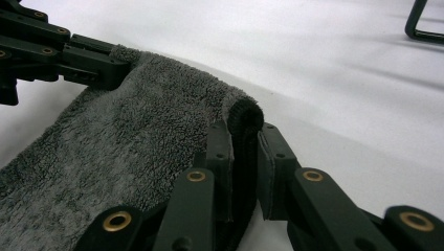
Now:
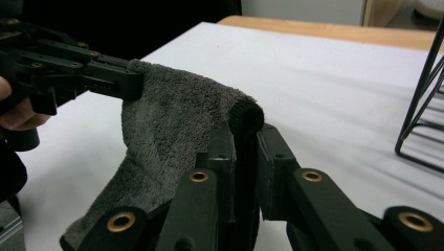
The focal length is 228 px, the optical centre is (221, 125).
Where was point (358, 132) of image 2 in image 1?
[340, 13]
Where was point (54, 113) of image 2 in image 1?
moved
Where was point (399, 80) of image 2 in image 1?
out of view
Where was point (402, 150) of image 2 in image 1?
[418, 26]
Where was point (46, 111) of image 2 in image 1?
moved
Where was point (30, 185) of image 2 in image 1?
out of view
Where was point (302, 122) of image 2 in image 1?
[250, 19]
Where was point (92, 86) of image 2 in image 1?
moved
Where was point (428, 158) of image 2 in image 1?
out of view
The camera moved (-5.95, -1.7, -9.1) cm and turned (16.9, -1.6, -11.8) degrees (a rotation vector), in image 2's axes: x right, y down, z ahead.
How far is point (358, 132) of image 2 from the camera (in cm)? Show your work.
Same point in image 1: (340, 13)
Lens distortion: small
Without the rotation = (340, 13) rotated by (-16.9, 1.6, 11.8) degrees = (351, 111)
Shift in y = 111 − 132 = -21 px
Pixels from centre = 111 − 125 = -14 px
Depth = (focal length × move down − pixels from centre × move ahead) / shift = (228 × (-1.7) − (-14) × (-9.1)) / (-21) = (-387.6 − 127.4) / (-21) = -515 / (-21) = 24.5 cm
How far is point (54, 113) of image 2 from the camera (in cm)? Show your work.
Same point in image 1: it moved, so can't triangulate
Estimated depth ≈ 18.5 cm
